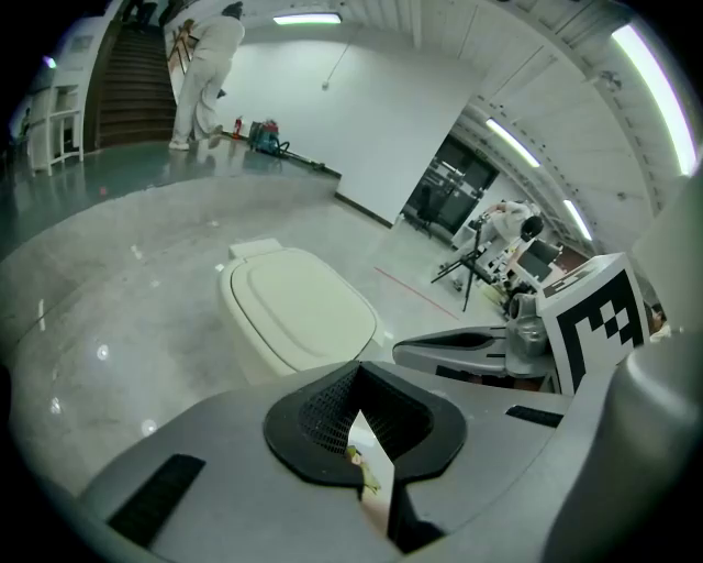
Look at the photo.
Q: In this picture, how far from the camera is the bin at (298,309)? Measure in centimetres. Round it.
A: 22 cm
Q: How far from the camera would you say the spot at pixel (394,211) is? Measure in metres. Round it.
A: 2.30 m
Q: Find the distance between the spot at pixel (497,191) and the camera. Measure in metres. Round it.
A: 3.20 m
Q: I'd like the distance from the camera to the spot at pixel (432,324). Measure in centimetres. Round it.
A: 105 cm
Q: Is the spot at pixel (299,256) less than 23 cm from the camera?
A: no
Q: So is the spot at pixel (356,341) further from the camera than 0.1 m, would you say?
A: yes
